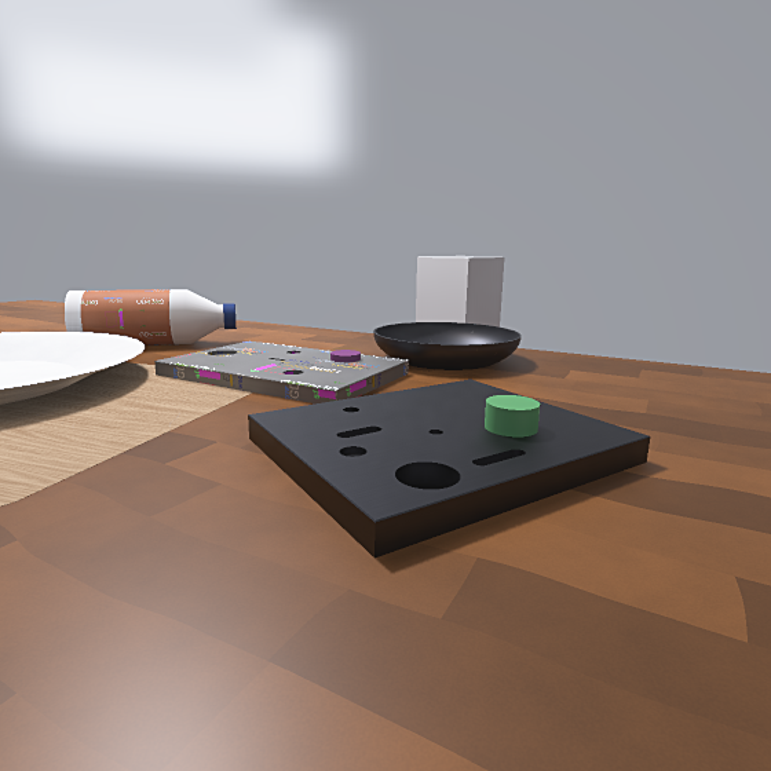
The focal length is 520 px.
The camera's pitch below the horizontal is 15 degrees.
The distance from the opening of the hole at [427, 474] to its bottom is 1.1 centimetres.
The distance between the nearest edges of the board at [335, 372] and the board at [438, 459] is 3.0 centimetres.
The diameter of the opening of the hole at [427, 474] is 2.9 centimetres.
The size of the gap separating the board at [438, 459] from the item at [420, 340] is 7.1 centimetres.
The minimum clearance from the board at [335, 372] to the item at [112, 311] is 5.7 centimetres.
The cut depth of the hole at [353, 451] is 0.4 centimetres.
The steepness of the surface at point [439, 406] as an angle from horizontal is 0 degrees.
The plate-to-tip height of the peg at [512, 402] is 1.5 centimetres.
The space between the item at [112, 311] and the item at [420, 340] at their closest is 17.0 centimetres.
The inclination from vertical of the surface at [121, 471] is 90 degrees.
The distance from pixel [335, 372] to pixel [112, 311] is 28.8 centimetres.
